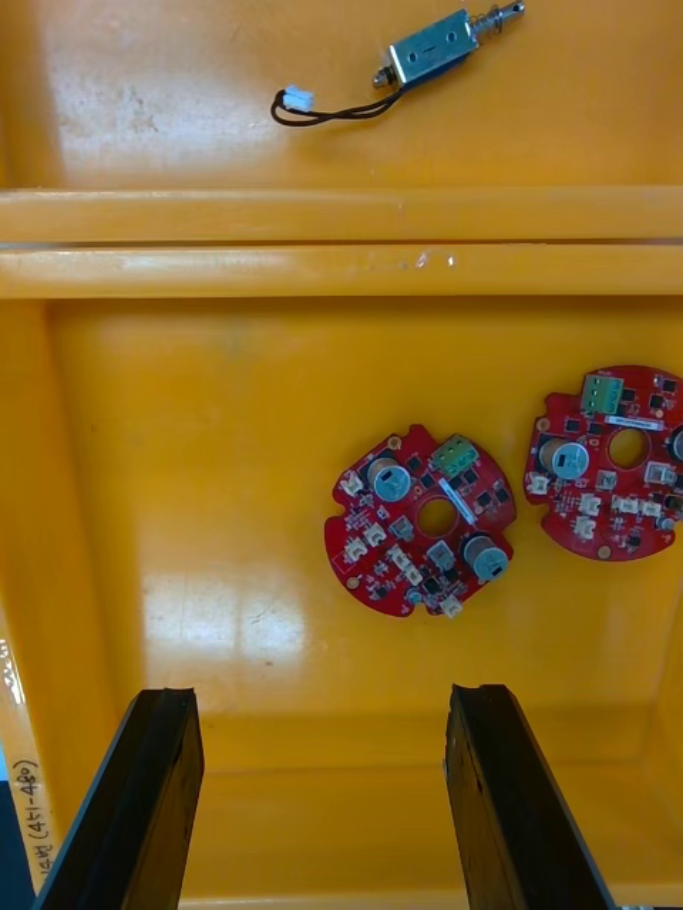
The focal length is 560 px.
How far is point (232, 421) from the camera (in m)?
0.252
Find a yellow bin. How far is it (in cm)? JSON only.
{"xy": [191, 333], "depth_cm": 23.9}
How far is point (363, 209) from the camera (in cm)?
16.6
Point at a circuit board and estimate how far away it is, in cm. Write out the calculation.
Pixel: (380, 548)
Opposite edges: (347, 589), (495, 460)
Apparent size = sqrt((495 - 347)^2 + (589 - 460)^2) = 196 px
Actual size ≈ 9.2 cm
Depth = focal length * actual size / apparent size = 560 * 9.2 / 196 = 26.3 cm
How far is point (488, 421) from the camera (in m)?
0.254
